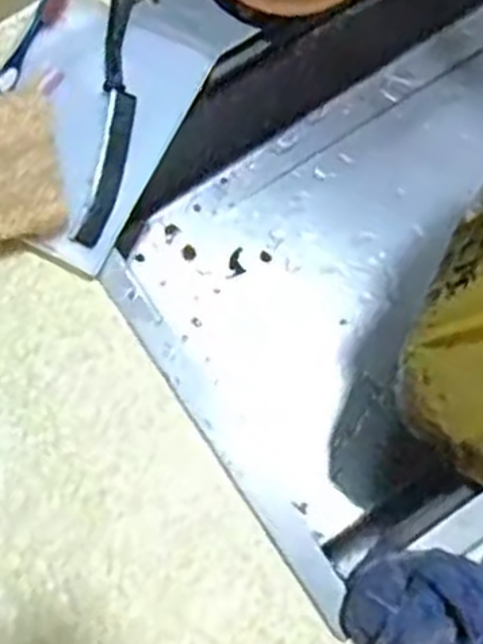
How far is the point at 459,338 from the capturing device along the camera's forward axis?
0.518 metres

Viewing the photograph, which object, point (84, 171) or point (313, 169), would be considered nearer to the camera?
point (84, 171)

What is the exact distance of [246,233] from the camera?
0.830m

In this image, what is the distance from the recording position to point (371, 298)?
2.722ft

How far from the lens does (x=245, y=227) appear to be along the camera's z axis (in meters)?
0.832

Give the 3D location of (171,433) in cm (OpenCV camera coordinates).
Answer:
(-4.7, 7.4, 58.3)

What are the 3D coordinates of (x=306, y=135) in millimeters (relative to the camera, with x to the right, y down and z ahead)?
(63, -183, 849)

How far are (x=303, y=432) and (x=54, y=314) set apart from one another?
29.8 cm

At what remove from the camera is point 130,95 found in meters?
0.627

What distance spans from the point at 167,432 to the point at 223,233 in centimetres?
29.4

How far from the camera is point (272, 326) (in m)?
0.820

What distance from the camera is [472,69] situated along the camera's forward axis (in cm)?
90.2

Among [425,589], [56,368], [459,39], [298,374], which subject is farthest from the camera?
[459,39]

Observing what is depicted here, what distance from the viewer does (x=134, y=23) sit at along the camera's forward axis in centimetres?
64.0

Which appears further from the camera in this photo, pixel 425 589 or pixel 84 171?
pixel 84 171

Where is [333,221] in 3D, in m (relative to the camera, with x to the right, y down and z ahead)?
(0.088, -0.098, 0.842)

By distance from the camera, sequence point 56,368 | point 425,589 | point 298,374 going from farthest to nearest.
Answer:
1. point 298,374
2. point 56,368
3. point 425,589

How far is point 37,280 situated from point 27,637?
0.761ft

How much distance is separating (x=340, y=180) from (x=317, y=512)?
31.1cm

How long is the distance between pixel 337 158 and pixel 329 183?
2.6 centimetres

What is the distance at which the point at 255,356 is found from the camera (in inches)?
31.98

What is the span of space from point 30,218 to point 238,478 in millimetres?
222

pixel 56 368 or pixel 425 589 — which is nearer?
pixel 425 589
